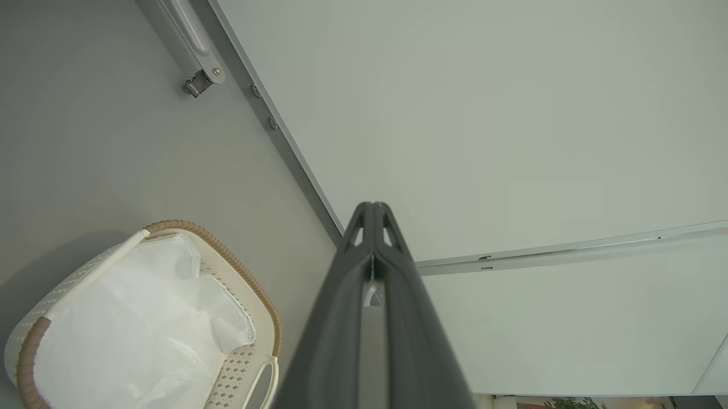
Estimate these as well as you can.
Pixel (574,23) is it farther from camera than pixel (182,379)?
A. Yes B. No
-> A.
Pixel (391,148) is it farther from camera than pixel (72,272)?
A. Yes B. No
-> A.
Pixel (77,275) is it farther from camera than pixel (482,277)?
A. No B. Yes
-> A.
